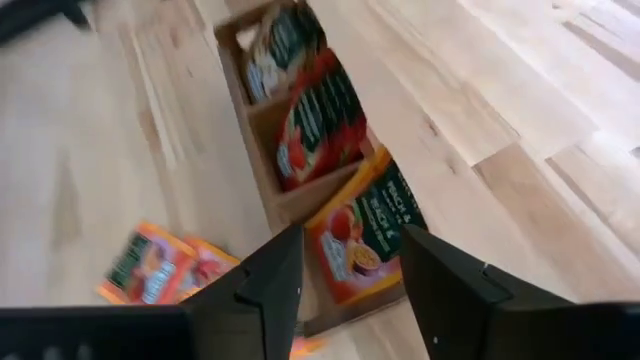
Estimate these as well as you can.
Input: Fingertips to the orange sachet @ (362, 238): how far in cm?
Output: 8.3
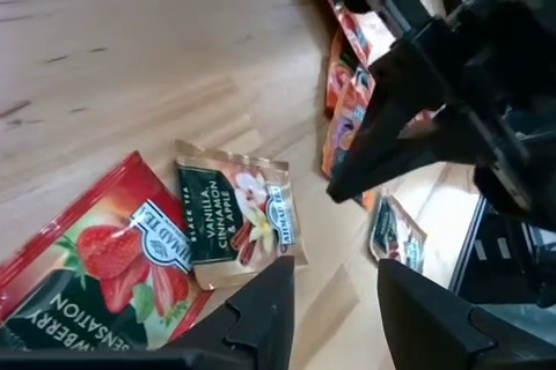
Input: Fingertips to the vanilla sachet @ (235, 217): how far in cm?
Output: 8.5
